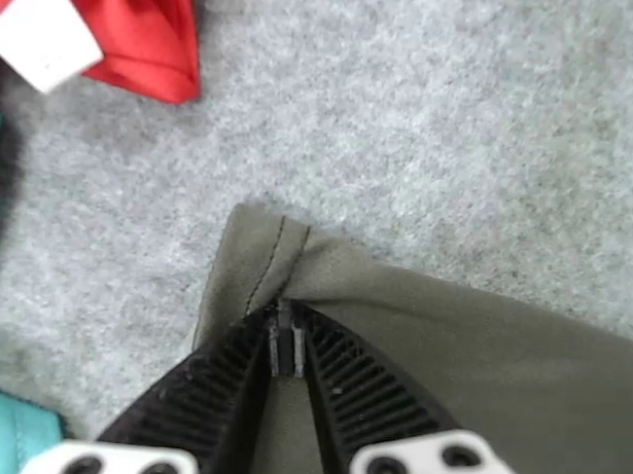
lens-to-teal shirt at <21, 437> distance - 0.115 m.
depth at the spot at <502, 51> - 0.117 m.
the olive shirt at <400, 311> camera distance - 0.120 m.
